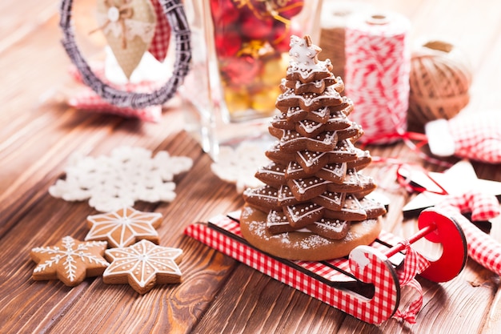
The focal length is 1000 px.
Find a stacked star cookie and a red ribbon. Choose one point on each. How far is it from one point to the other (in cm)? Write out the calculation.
Stacked star cookie: pixel (311, 169), depth: about 72.7 cm
Red ribbon: pixel (410, 281), depth: about 72.4 cm
Difference across the image: about 10.8 cm
Depth difference = 72.7 - 72.4 = 0.3 cm
Straight-line distance = sqrt(difference across the image^2 + depth difference^2) = sqrt(10.8^2 + 0.3^2) = 10.8 cm
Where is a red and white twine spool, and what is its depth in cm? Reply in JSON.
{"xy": [378, 74], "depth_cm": 89.6}
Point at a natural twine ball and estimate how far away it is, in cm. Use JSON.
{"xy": [438, 82], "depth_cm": 91.5}
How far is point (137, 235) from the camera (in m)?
0.80
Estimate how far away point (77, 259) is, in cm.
76.9
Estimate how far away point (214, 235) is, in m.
0.79
